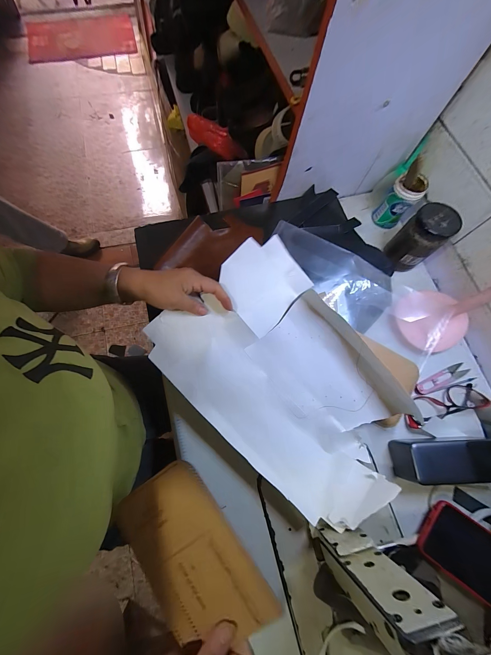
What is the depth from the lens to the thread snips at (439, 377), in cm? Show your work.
Edge pixels: (416, 394), (468, 368)
Actual size across the line of sight: about 9.5 cm
Size in the image = sqrt((468 - 416)^2 + (394 - 368)^2) = 58 px
Focal length: about 250 px
Distance from the camera = focal length * actual size / size in the image = 250 * 9.5 / 58 = 40.9 cm
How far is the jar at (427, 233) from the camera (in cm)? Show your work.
Edge pixels: (389, 261), (453, 208)
Actual size across the line of sight: about 14.1 cm
Size in the image = sqrt((453 - 389)^2 + (261 - 208)^2) = 83 px
Distance from the camera = focal length * actual size / size in the image = 250 * 14.1 / 83 = 42.5 cm
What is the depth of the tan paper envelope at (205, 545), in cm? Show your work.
Edge pixels: (148, 480), (249, 638)
Actual size across the line of sight: about 19.8 cm
Size in the image = sqrt((249 - 148)^2 + (638 - 480)^2) = 188 px
Distance from the camera = focal length * actual size / size in the image = 250 * 19.8 / 188 = 26.3 cm
